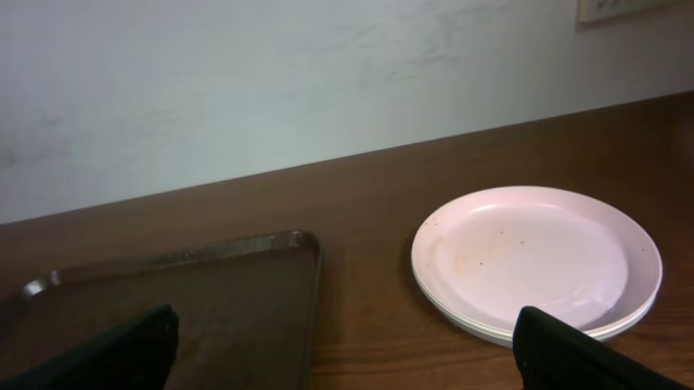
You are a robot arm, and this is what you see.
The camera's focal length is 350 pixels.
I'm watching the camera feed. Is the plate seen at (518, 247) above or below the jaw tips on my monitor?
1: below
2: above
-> 2
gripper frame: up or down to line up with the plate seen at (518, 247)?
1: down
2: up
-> 1
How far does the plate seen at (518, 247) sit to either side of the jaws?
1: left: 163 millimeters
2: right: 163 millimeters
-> 2
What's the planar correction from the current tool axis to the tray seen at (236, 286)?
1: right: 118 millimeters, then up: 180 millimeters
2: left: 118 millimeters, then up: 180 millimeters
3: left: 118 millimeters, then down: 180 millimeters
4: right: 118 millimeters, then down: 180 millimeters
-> 3
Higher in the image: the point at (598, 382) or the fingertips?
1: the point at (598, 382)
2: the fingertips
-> 2
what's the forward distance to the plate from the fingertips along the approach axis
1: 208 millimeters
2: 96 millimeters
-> 1
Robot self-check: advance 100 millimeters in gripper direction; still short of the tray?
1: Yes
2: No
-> 1
